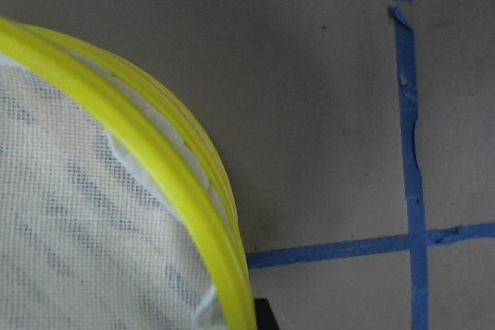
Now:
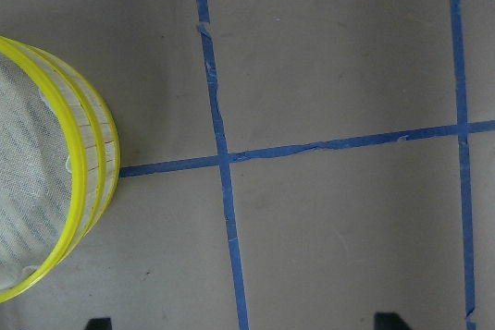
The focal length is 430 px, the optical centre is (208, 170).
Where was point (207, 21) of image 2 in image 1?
[408, 0]
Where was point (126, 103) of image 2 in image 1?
[253, 146]
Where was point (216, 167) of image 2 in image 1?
[405, 253]
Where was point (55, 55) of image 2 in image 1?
[129, 61]
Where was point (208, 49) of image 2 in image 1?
[406, 50]
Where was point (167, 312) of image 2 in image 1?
out of view
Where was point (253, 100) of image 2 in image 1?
[479, 140]
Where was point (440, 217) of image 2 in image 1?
out of view
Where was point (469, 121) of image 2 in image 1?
out of view
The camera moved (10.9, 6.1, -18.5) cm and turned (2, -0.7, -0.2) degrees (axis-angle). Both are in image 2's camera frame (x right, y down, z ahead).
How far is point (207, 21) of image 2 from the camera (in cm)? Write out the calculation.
In image 1: (408, 0)
Lens distortion: small
With the camera's turn undone = (408, 0) rotated by (-2, 0.7, 0.2) degrees = (412, 17)
Parallax in x = 412 - 207 = 205 px
Pixels from centre = 412 - 208 = 204 px
Depth = (focal length * move right - pixels from centre * move ahead) / parallax = (430 * 10.9 - 204 * (-18.5)) / 205 = (4687 - (-3774)) / 205 = 8461 / 205 = 41.3 cm
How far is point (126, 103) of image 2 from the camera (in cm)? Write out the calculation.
In image 1: (253, 146)
Lens distortion: small
With the camera's turn undone = (253, 146) rotated by (-2, 0.7, 0.2) degrees = (258, 161)
Parallax in x = 258 - 126 = 132 px
Pixels from centre = 258 - 208 = 50 px
Depth = (focal length * move right - pixels from centre * move ahead) / parallax = (430 * 10.9 - 50 * (-18.5)) / 132 = (4687 - (-925)) / 132 = 5612 / 132 = 42.5 cm
